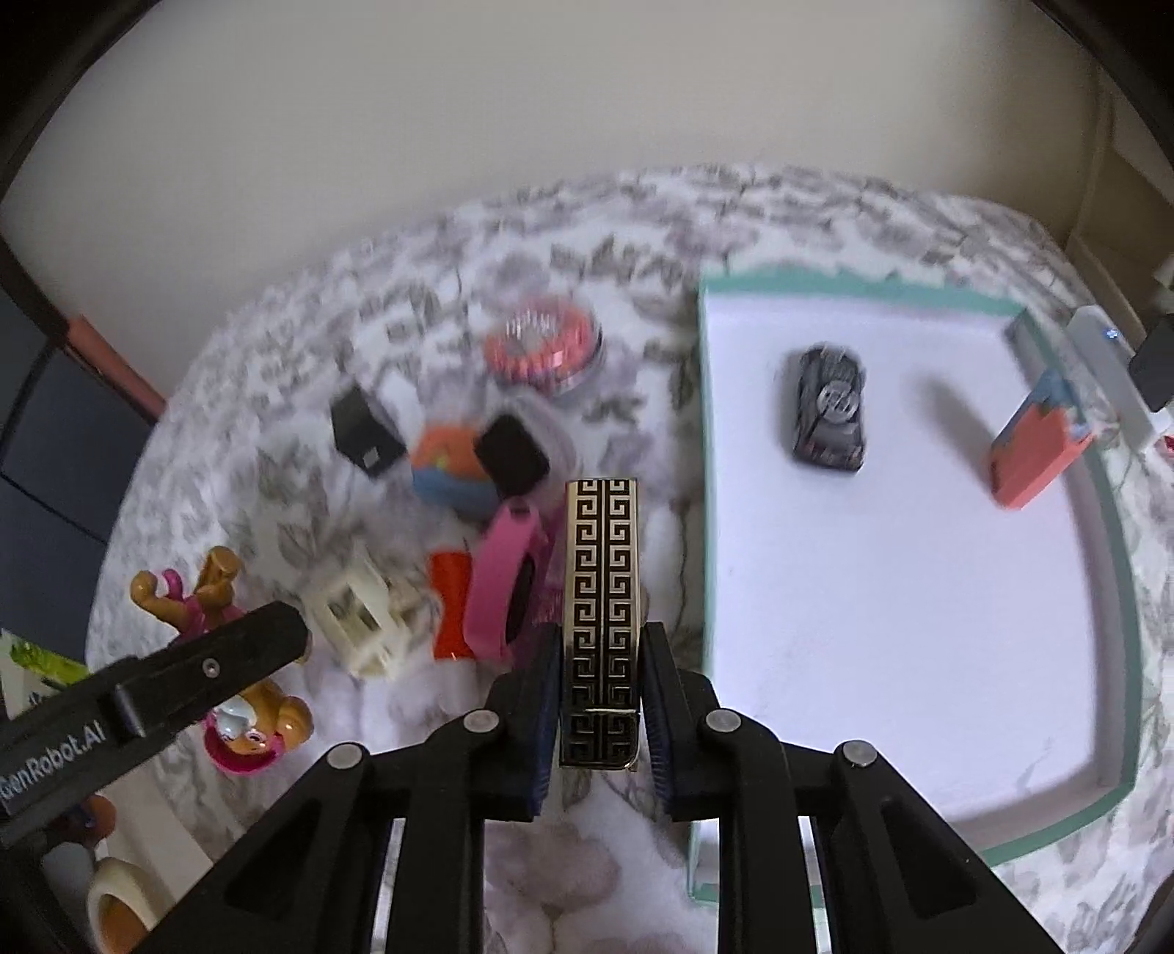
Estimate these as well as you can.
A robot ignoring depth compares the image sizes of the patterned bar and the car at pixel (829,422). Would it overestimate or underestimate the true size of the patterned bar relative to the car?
overestimate
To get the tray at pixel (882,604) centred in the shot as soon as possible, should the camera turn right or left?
right
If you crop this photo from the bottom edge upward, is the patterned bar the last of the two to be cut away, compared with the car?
no
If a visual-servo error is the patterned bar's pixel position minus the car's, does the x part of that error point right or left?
left
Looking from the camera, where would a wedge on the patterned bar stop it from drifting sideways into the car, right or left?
right
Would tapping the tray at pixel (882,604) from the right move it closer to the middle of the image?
yes
